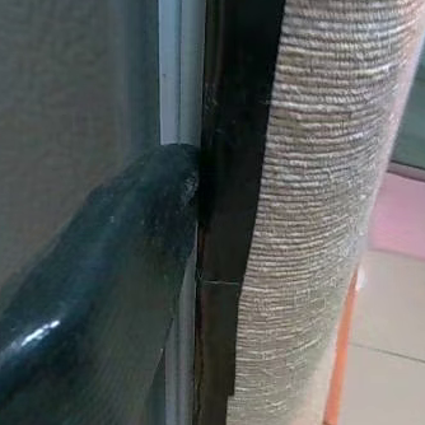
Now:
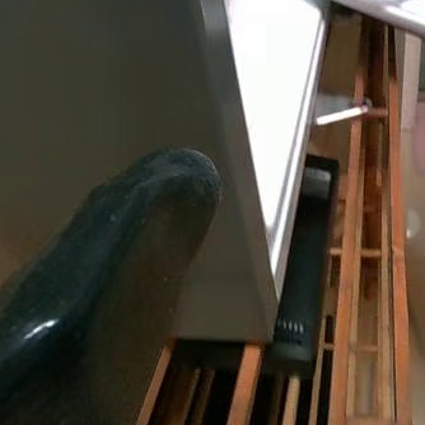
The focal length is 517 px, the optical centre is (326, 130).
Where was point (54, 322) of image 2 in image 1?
on the gripper
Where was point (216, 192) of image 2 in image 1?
on the gripper
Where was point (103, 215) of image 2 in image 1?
on the gripper
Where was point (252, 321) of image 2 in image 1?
out of view
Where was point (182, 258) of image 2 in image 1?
on the gripper
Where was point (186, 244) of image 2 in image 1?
on the gripper
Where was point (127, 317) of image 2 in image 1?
on the gripper
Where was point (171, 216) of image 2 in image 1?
on the gripper
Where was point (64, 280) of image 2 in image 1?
on the gripper
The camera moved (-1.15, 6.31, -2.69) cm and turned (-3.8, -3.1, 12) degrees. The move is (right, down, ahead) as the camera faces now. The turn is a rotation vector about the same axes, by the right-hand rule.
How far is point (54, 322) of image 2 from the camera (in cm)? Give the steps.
Match in image 1: it moves with the camera, so can't triangulate
Estimated depth: about 5.6 cm
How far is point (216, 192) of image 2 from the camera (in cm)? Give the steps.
Match in image 1: it moves with the camera, so can't triangulate
Estimated depth: about 10.4 cm
